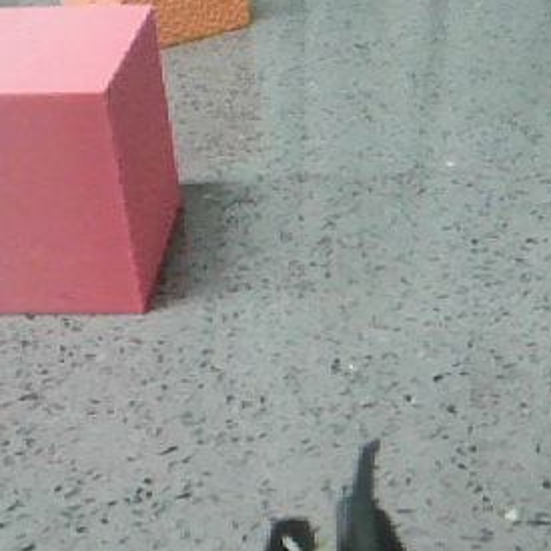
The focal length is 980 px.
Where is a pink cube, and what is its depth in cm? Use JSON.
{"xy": [11, 139], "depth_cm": 22.6}
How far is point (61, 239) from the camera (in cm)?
24.1
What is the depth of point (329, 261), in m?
0.269
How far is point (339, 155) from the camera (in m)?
0.323
